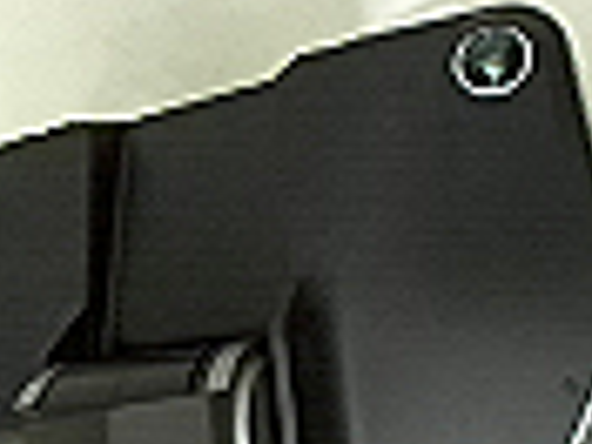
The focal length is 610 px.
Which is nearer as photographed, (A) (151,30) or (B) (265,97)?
(B) (265,97)

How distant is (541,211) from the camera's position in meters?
0.407

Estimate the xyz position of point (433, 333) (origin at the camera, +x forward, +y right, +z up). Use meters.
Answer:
(0.410, 0.094, -0.076)

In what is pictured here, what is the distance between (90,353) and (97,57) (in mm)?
549

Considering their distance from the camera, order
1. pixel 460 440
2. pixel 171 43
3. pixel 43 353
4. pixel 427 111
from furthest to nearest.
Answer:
pixel 171 43
pixel 43 353
pixel 427 111
pixel 460 440

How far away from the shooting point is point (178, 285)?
0.528 meters

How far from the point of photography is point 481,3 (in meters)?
0.729

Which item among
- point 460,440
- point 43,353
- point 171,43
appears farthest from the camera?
point 171,43

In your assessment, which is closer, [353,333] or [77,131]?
[353,333]

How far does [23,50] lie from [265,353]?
2.584 ft

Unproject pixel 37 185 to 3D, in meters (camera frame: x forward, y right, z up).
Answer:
(0.586, -0.248, 0.035)

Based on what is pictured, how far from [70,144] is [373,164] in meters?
0.303

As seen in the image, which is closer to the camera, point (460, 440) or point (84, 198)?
point (460, 440)

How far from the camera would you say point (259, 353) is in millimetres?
397

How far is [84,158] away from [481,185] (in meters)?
0.360

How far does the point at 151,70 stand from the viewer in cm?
88.0

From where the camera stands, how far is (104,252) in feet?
1.827

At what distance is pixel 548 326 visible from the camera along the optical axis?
389 mm

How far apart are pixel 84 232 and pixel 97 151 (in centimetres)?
8.2

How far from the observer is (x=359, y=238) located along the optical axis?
439 mm

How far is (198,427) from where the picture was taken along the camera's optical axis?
0.346 m

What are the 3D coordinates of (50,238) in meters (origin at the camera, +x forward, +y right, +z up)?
(0.562, -0.226, -0.016)

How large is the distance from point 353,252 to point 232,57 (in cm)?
48.8
